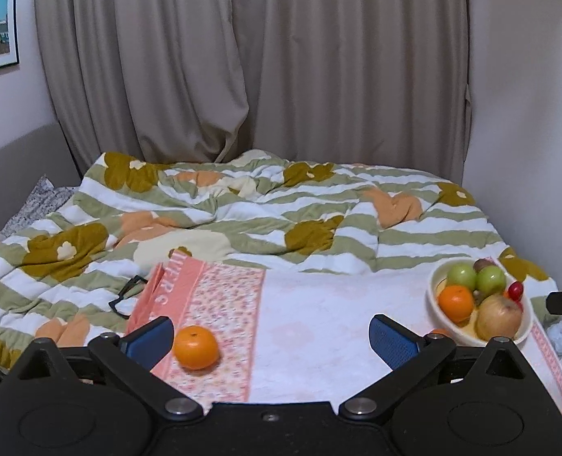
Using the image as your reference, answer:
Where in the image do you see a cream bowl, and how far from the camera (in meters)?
[435, 281], 0.446 meters

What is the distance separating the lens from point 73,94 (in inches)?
48.17

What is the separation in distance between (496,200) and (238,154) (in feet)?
4.094

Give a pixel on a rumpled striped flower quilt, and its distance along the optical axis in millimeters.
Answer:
(250, 209), 1007 millimeters

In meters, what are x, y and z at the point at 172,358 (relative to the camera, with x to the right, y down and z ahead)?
(-0.144, 0.173, 0.361)

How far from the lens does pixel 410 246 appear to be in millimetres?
884

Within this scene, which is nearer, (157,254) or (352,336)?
(352,336)

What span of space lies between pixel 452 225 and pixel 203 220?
2.801 ft

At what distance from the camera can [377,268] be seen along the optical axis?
31.61 inches

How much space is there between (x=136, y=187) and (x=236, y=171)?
17.34 inches

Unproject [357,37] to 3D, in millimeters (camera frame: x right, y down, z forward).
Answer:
(350, -874, 1161)

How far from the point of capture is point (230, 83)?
122.8 cm

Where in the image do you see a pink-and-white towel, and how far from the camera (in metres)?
[310,312], 0.434 metres

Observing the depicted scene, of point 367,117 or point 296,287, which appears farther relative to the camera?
point 367,117

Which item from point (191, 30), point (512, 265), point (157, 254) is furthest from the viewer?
point (191, 30)

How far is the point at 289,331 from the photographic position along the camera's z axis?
15.90 inches

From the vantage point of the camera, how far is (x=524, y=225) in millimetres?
897

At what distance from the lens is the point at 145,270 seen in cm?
78.3

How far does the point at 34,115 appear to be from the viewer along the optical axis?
43.25 inches

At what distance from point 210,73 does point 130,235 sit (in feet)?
2.601
